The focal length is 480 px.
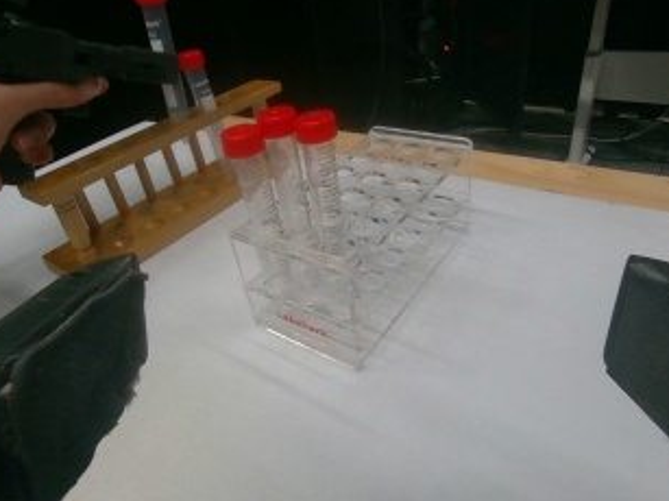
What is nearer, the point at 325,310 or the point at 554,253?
the point at 325,310

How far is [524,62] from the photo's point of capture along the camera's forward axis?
1.508 metres

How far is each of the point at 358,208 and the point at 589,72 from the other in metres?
1.510

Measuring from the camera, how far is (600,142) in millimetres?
1758

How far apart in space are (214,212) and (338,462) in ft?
0.875

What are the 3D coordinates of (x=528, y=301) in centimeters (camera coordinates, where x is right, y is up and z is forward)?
(11.8, -3.1, 29.1)

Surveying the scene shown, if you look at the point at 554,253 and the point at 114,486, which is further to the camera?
the point at 554,253

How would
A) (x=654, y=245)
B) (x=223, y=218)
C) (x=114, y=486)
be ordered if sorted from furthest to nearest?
(x=223, y=218)
(x=654, y=245)
(x=114, y=486)

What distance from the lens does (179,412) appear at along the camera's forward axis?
0.254 m

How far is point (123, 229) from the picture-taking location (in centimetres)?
39.4

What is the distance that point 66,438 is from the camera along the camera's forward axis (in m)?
0.068

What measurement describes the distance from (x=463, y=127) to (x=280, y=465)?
2044 mm

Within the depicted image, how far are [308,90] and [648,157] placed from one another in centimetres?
120.9

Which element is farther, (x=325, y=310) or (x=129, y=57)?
(x=129, y=57)

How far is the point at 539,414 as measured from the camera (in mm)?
229

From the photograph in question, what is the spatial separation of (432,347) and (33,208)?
44.0cm

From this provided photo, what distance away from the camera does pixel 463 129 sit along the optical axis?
2.061 meters

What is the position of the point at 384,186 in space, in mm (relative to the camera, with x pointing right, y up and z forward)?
(30, 39, 289)

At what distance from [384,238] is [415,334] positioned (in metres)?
0.070

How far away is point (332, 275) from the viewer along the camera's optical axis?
236 millimetres

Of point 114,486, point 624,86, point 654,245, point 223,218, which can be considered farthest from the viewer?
point 624,86

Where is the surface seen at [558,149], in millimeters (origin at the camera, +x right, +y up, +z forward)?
(853, 386, 1807)

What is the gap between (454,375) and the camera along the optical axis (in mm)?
254
